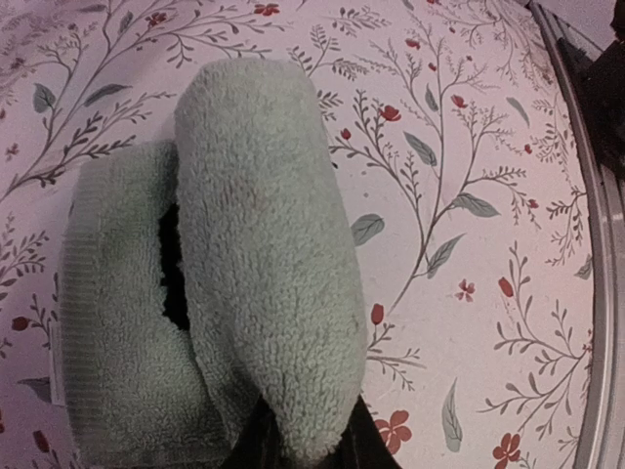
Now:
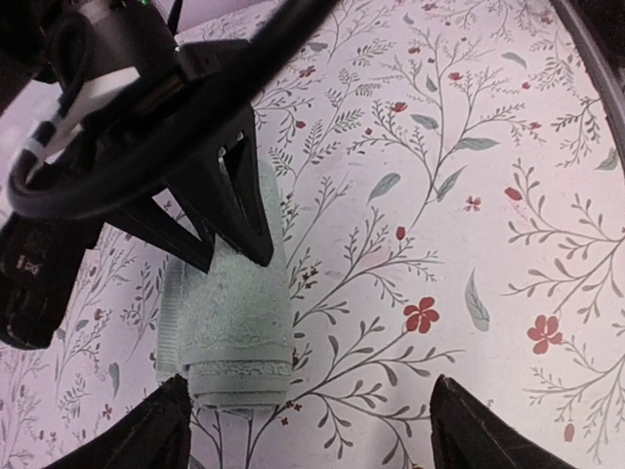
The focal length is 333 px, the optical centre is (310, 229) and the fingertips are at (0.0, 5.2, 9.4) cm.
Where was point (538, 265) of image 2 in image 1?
[515, 379]
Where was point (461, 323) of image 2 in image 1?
[434, 444]
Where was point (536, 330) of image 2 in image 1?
[501, 449]
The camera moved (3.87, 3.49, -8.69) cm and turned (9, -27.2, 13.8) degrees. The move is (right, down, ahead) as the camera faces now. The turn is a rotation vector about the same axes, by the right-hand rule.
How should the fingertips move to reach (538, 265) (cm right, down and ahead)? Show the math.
In image 1: (515, 379)
Lens distortion: too large to triangulate
Depth by eye ≈ 14.0 cm
Right of the camera ≈ 11.5 cm
Down from the camera ≈ 1.8 cm
Offset = (right, down, depth) - fingertips = (11.5, 1.8, 14.0) - (0.0, 5.2, 9.4) = (11.5, -3.4, 4.6) cm
Would closing now pinch that exact spot? no
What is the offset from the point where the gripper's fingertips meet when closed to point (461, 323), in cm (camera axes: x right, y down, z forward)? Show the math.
In image 1: (434, 444)
Lens distortion: too large to triangulate
Depth by eye ≈ 14.3 cm
Right of the camera ≈ 7.2 cm
Down from the camera ≈ 4.5 cm
Offset = (right, down, depth) - fingertips = (7.2, 4.5, 14.3) - (0.0, 5.2, 9.4) = (7.2, -0.7, 4.9) cm
Would closing now pinch that exact spot? no
